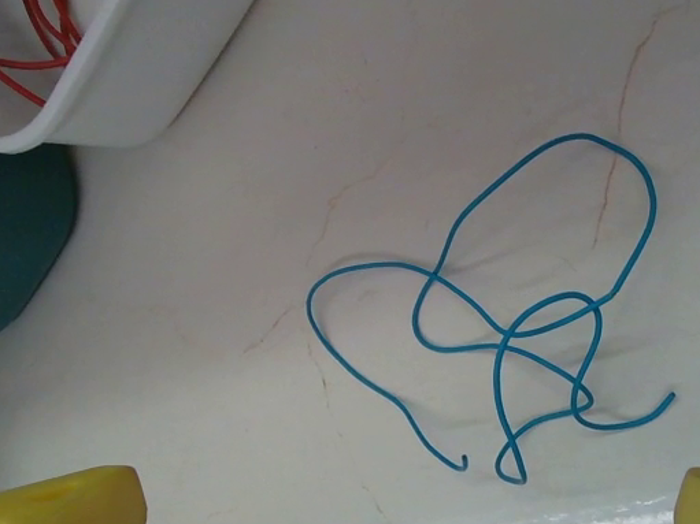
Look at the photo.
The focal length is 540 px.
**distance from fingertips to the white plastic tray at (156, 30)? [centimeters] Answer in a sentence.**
The straight-line distance between the gripper tips and the white plastic tray at (156, 30) is 18.6 centimeters.

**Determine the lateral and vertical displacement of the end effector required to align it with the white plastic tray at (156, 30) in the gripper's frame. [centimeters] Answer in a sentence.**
To line the gripper up with the white plastic tray at (156, 30) in its own frame, it should move 9.1 centimeters left and 7.4 centimeters up.

